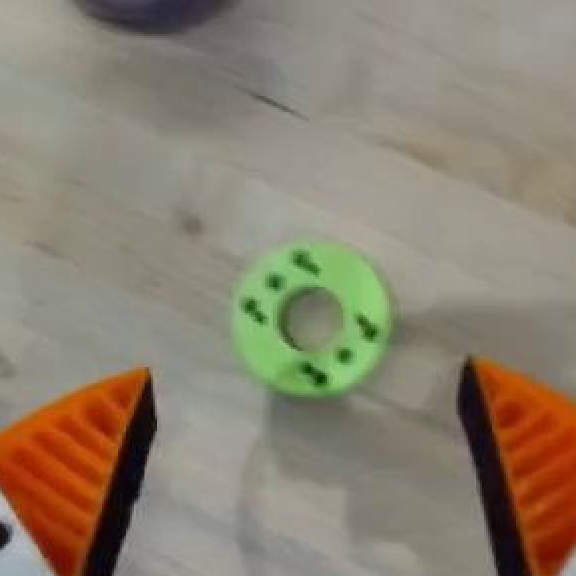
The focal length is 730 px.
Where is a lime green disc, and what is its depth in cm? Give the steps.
Location: (305, 371)
Edge pixels: (232, 319), (391, 319)
Apparent size = 391 - 232 = 159 px
Physical size ~ 8.9 cm
Depth = focal length * physical size / apparent size = 730 * 8.9 / 159 = 40.9 cm
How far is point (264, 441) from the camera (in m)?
0.430
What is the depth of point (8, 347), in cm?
45.0
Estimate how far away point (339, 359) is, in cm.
40.8
